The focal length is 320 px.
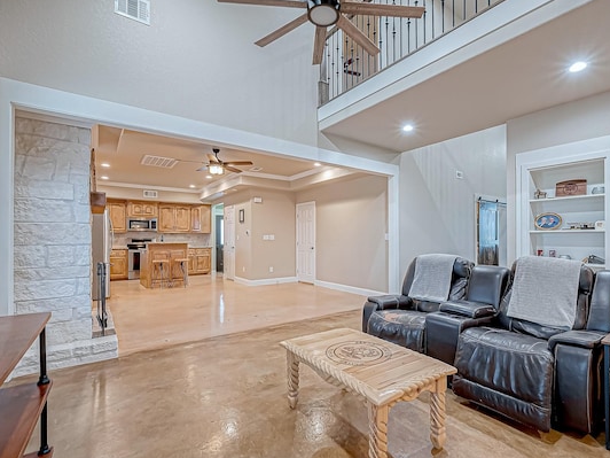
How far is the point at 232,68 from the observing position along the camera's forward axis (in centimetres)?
396

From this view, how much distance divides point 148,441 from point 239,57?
3.99 metres

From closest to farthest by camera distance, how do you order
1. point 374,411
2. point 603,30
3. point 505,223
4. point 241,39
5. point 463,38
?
point 374,411, point 603,30, point 463,38, point 241,39, point 505,223

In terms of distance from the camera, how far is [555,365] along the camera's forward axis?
188cm

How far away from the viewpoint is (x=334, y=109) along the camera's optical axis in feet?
14.6

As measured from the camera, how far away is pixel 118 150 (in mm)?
5591

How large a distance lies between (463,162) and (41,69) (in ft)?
24.6

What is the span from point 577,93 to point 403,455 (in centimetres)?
411

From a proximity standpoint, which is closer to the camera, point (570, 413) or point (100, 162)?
point (570, 413)

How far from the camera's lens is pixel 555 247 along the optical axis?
158 inches

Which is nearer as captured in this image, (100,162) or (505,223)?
(100,162)

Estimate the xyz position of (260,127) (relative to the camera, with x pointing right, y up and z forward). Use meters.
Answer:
(-0.56, 1.29, 4.13)

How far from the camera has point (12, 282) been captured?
271 centimetres

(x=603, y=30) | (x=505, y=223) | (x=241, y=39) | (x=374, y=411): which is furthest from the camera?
(x=505, y=223)

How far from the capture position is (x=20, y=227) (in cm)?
290

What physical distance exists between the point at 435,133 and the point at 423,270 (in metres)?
2.56

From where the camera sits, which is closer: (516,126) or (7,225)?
(7,225)

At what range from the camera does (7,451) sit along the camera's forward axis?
1122 mm

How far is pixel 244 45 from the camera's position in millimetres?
4059

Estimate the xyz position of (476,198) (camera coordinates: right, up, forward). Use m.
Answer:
(4.12, 0.74, 7.57)

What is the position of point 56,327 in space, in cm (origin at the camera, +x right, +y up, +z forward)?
(-236, -94, 308)

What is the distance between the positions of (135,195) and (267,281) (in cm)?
454

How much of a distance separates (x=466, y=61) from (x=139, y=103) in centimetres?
322
